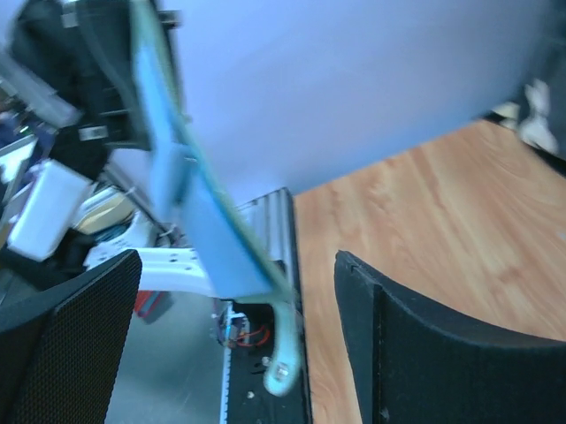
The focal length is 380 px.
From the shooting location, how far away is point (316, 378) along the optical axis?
518mm

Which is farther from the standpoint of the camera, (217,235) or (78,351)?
(217,235)

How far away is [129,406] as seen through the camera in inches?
24.61

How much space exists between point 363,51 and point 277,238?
37.0cm

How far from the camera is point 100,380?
0.347 feet

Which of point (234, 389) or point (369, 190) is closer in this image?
point (234, 389)

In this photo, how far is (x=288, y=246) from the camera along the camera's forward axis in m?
0.71

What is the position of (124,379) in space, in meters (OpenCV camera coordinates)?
(-0.292, 0.308, 0.674)

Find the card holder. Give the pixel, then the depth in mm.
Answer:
(186,199), 203 mm

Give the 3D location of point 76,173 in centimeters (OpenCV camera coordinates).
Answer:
(-22.5, -4.2, 39.5)

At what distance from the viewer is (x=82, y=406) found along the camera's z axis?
0.10m

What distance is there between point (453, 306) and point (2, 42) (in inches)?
32.35

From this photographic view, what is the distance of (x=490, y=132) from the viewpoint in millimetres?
680

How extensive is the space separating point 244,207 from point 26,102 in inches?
18.74

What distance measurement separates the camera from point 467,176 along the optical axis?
0.64 metres

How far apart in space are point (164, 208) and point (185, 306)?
556 millimetres

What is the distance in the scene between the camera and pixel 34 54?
0.31 m

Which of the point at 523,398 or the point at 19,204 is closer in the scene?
the point at 523,398
